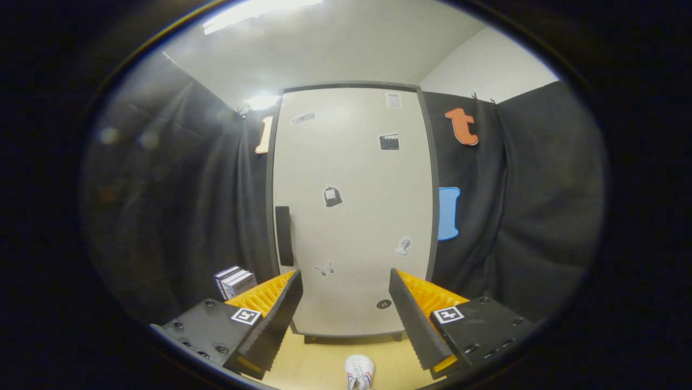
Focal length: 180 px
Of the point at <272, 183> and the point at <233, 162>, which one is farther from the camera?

the point at <233, 162>

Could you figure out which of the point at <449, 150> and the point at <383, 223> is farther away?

the point at <449, 150>

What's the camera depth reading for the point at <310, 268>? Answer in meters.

approximately 0.357 m

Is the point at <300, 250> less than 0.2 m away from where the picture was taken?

no

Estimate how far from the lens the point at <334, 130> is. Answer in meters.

approximately 0.346 m

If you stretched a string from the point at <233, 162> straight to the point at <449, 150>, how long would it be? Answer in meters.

approximately 1.216 m

